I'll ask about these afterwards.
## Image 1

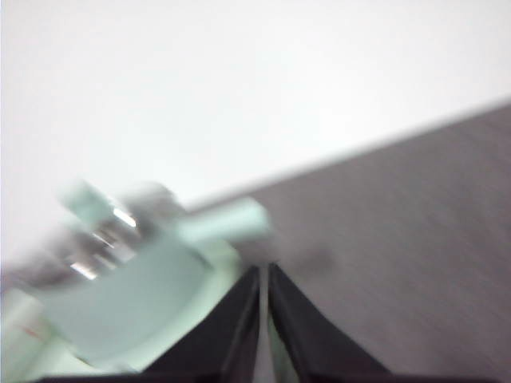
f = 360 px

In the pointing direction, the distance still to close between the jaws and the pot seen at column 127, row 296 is 14.8 cm.
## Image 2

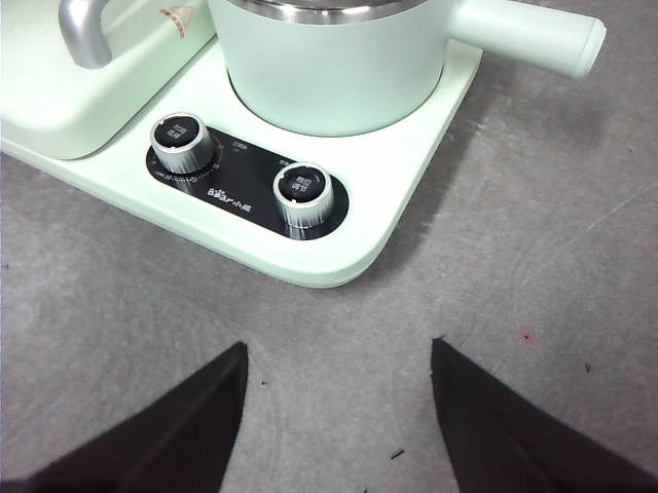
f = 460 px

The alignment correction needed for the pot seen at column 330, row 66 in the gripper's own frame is 0.4 cm left and 7.1 cm up.
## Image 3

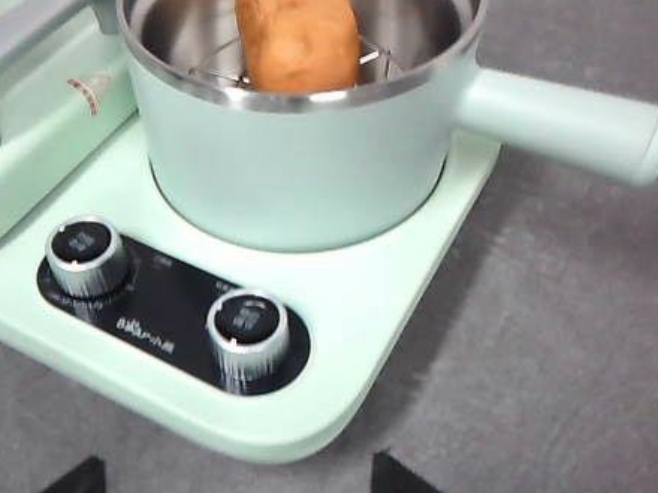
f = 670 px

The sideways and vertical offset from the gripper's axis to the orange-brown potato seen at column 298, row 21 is 2.6 cm right and 8.5 cm up.
